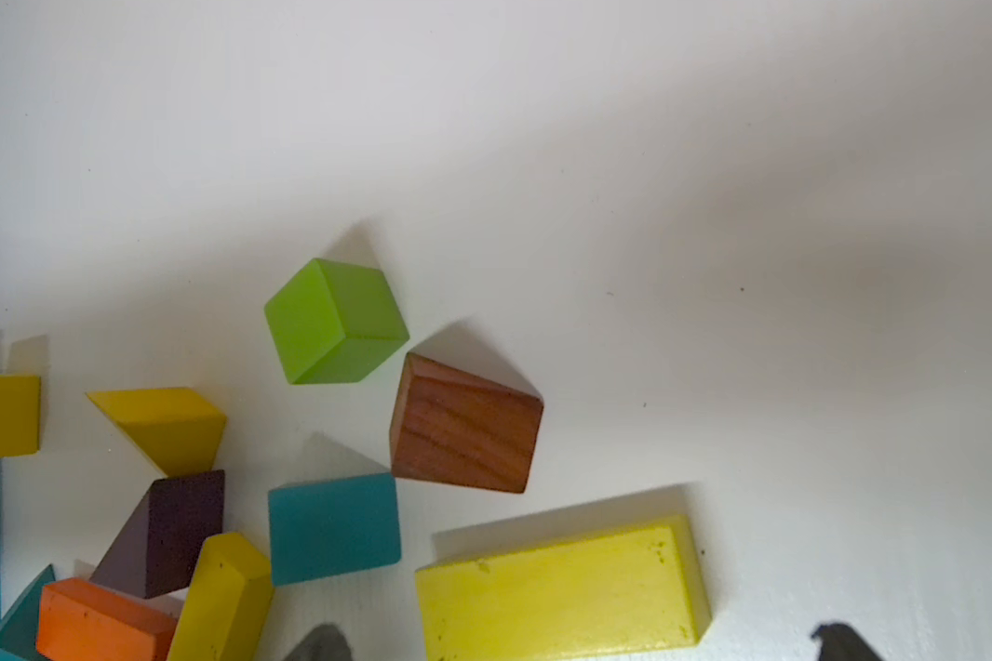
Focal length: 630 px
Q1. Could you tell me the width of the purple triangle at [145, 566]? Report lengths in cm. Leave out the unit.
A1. 2.9

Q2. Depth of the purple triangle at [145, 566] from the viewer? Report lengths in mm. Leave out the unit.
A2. 242

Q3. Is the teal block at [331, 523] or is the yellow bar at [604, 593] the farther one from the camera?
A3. teal block

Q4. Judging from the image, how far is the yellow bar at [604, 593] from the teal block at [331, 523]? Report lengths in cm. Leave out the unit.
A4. 10.1

